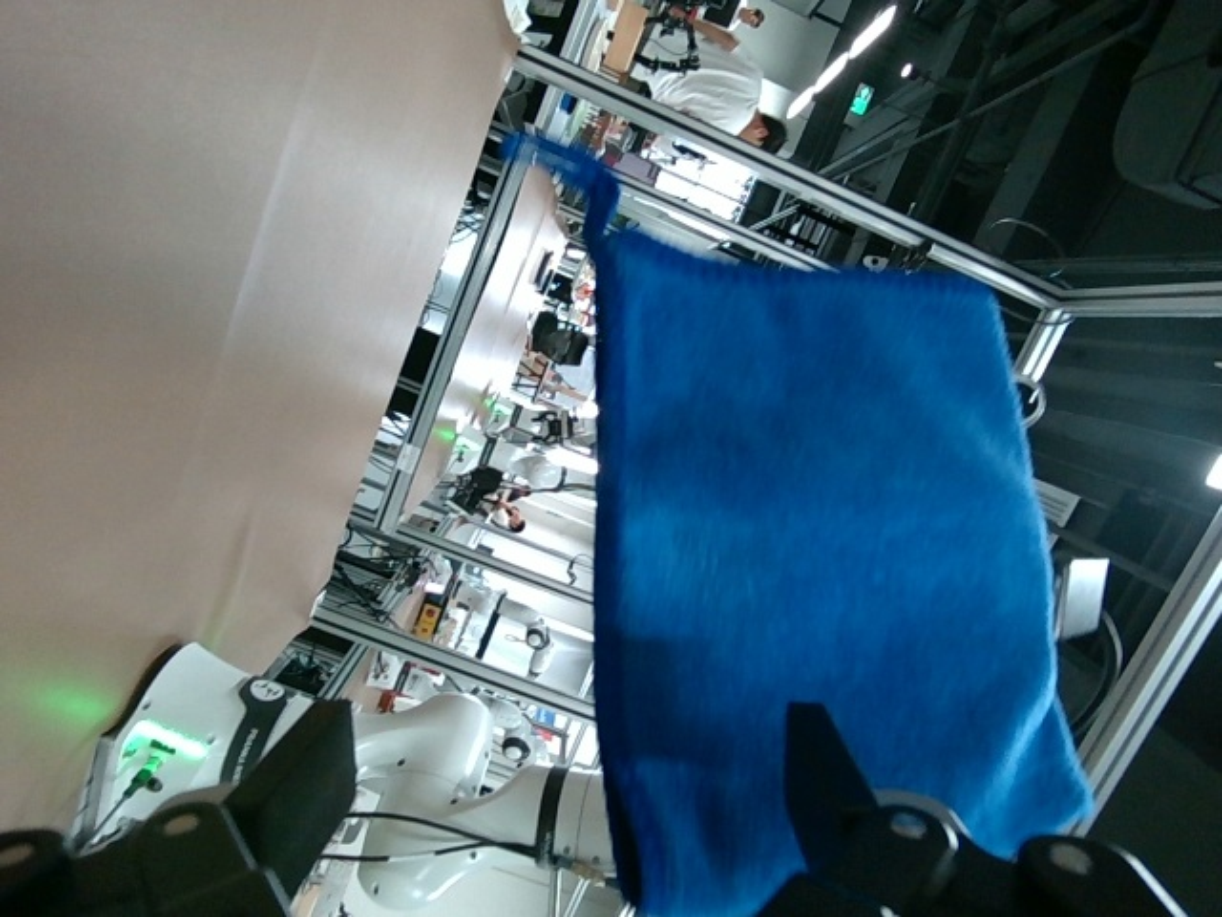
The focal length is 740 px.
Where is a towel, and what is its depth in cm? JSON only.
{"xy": [821, 572], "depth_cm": 17.5}
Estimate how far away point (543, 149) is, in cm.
20.4
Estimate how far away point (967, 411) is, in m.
0.191
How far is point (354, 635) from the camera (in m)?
1.506
